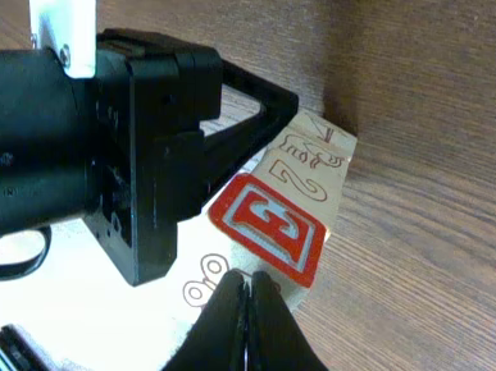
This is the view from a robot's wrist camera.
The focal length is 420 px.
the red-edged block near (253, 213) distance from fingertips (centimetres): 3
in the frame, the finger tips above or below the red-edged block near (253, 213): below
